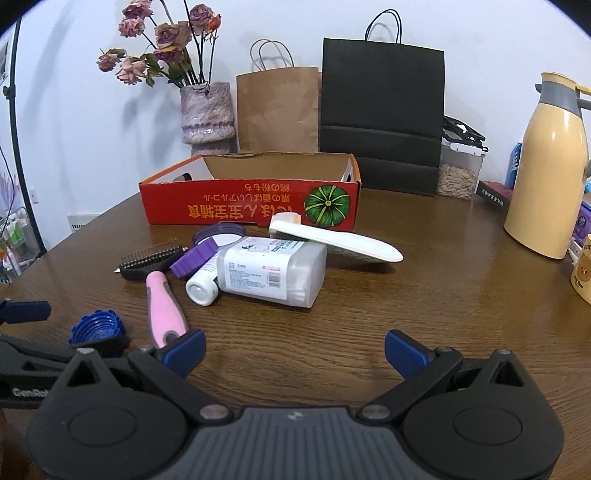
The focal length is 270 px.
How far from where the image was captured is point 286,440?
4.7 cm

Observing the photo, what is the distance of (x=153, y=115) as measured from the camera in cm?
65.9

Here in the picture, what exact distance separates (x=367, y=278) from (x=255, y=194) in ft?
0.59

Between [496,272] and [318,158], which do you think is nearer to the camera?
[496,272]

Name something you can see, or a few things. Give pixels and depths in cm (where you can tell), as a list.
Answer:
- yellow thermos (547, 177)
- blue cap (97, 327): 18.4 cm
- brown paper bag (277, 111): 54.6 cm
- mug (584, 273)
- black paper bag (382, 118): 47.0 cm

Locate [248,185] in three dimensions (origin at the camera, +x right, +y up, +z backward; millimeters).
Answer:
(-62, 105, -339)

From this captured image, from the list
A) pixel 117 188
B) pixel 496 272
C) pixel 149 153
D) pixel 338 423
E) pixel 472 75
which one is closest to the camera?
pixel 338 423

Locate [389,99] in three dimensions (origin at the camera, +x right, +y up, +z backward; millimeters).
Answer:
(183, 330, -446)

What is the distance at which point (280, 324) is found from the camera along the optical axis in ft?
0.72

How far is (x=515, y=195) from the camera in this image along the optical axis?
355 mm

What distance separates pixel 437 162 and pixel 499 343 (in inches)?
16.68

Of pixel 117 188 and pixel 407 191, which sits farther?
pixel 117 188

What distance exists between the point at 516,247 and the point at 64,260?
0.72 meters

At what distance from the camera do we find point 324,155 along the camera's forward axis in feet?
1.68

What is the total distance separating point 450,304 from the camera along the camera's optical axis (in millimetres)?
235

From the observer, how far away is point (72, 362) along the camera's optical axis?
62mm

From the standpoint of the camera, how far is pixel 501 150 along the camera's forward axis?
0.52 m

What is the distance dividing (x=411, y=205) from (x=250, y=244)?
0.35m
